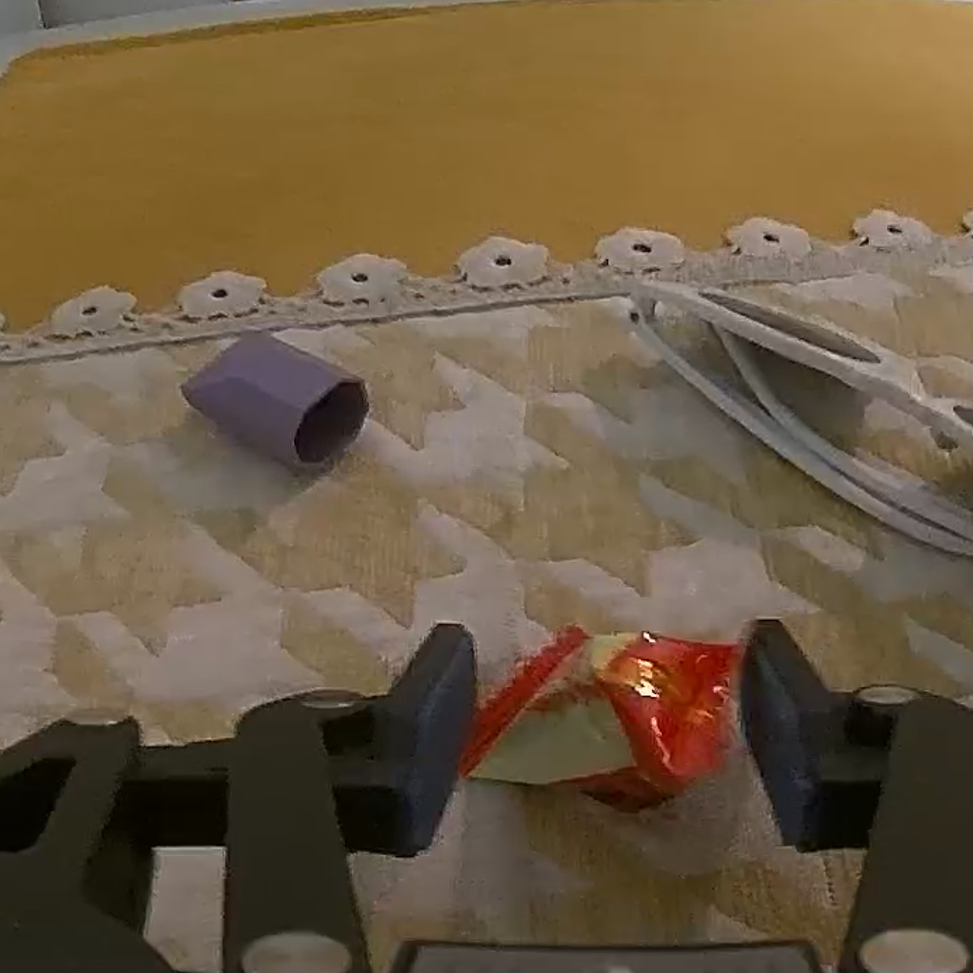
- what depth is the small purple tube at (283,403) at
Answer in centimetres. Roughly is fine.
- 20 centimetres or so.
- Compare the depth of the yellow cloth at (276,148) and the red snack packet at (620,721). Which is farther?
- Farther: the yellow cloth
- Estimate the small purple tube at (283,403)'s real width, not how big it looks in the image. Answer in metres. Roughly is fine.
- Something like 0.02 metres.
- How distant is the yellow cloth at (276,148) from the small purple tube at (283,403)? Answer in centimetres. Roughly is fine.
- Around 13 centimetres, point to point.
